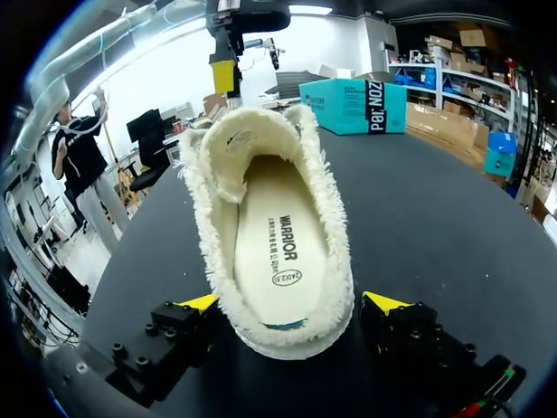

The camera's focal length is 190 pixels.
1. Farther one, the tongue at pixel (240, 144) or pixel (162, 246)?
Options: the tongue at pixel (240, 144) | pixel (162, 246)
pixel (162, 246)
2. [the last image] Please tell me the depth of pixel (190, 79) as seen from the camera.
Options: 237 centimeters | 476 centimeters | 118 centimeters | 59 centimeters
237 centimeters
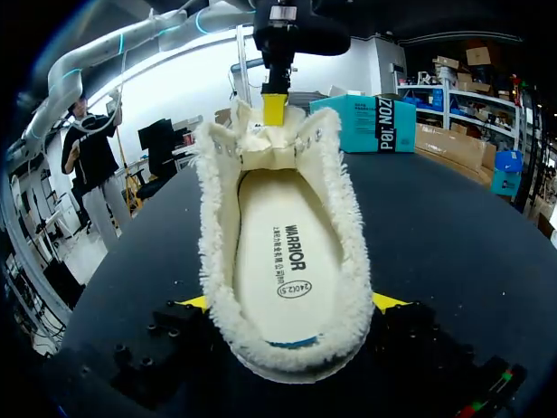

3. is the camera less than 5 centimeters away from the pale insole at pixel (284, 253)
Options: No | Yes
No
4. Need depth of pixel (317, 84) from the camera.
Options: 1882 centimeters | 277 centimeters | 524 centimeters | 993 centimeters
277 centimeters
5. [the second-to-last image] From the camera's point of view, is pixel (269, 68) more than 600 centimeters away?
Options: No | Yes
No
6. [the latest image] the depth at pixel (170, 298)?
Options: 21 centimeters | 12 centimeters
12 centimeters
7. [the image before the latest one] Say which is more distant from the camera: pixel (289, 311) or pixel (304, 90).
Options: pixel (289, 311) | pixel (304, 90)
pixel (304, 90)
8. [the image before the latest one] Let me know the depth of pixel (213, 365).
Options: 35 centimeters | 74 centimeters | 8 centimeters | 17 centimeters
8 centimeters
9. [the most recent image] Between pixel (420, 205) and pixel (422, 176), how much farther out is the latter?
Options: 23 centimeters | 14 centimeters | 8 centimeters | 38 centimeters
8 centimeters
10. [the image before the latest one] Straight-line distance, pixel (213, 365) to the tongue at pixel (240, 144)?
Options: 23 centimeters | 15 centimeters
15 centimeters
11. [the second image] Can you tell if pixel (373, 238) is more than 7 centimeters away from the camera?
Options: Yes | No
Yes
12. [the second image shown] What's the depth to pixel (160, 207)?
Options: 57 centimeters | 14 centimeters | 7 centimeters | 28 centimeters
28 centimeters
